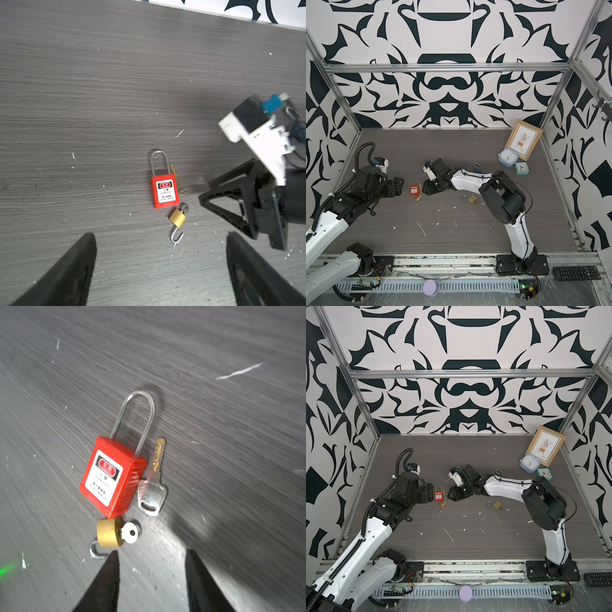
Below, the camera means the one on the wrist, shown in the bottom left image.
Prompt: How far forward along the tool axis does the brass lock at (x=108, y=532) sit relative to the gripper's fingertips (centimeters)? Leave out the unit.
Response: 3.6

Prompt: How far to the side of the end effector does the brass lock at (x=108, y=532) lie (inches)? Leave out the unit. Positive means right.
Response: -1.3

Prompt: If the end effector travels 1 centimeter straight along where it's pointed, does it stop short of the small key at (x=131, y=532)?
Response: yep

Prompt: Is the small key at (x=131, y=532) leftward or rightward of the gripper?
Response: left

